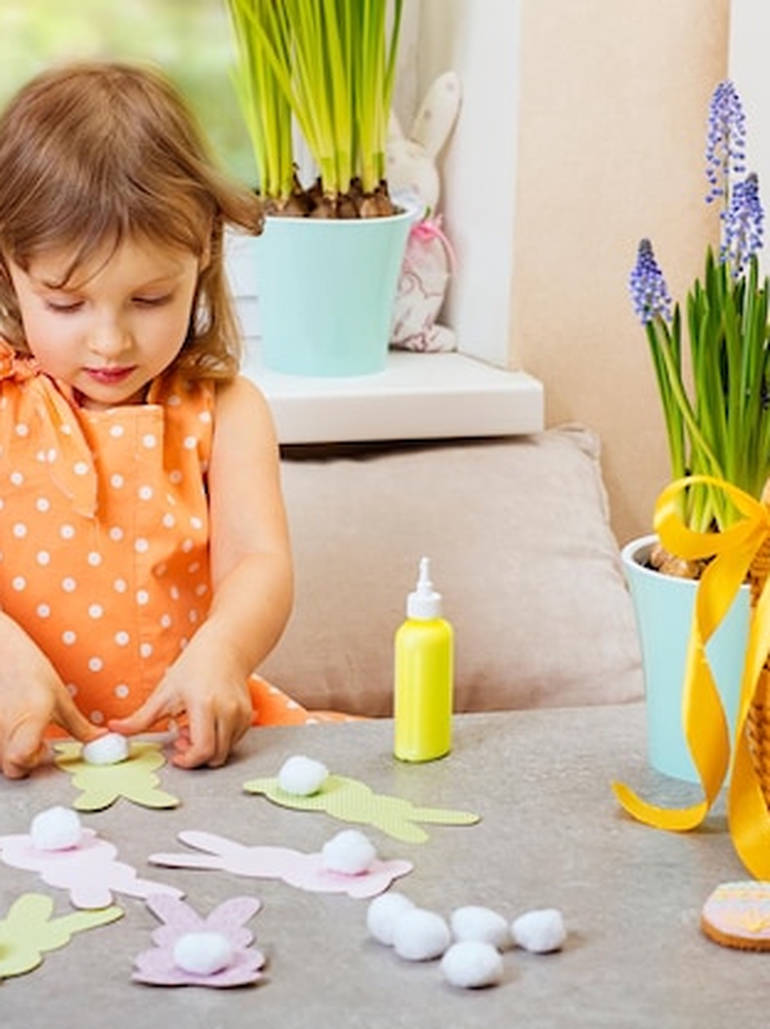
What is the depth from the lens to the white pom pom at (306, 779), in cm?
253.2
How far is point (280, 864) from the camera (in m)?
2.426
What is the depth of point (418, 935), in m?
2.313
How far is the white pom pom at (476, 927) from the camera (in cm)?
233.2
